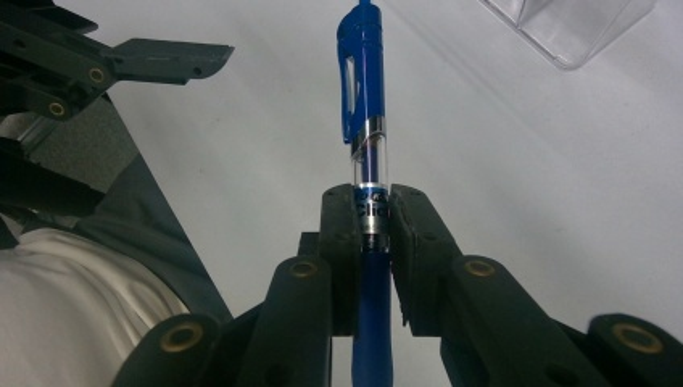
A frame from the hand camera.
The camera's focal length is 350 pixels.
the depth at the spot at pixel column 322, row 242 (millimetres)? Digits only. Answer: 74
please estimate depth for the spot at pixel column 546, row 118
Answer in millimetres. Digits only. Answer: 202
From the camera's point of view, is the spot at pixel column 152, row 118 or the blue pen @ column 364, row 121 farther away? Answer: spot at pixel column 152, row 118
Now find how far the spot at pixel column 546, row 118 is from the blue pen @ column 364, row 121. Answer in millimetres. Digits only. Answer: 159
